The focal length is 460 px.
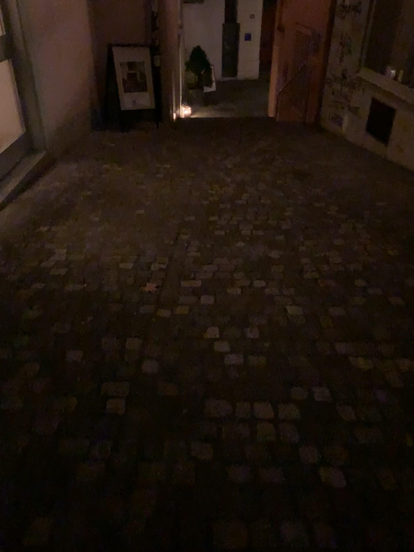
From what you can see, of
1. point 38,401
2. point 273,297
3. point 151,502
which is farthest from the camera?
point 273,297

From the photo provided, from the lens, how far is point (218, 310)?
2.41 m

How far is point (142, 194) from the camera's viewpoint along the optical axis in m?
4.18

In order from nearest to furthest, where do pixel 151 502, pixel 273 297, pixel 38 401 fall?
pixel 151 502 < pixel 38 401 < pixel 273 297

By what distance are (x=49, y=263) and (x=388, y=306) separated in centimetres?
203

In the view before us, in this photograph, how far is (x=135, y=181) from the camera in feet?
14.8

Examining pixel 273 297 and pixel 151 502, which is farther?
pixel 273 297

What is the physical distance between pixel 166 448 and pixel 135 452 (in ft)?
0.35

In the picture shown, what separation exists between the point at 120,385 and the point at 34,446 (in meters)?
0.39

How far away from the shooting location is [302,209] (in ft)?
12.6

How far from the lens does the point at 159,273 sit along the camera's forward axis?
2785 millimetres

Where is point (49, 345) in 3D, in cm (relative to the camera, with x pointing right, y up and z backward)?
(-71, -34, -206)

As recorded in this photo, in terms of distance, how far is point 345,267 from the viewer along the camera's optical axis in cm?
285

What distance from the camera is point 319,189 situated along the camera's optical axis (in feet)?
14.0

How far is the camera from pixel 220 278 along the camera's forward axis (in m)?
2.73

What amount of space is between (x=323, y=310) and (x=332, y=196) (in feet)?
6.56

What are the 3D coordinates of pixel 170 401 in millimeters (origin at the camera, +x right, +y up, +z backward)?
(-142, -522, -1815)

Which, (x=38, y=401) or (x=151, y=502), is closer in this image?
(x=151, y=502)

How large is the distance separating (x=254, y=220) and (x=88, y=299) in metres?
1.63

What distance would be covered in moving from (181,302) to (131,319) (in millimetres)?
302

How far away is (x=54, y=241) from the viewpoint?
3.21 m

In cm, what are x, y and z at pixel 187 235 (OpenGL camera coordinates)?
(-14, 26, -335)
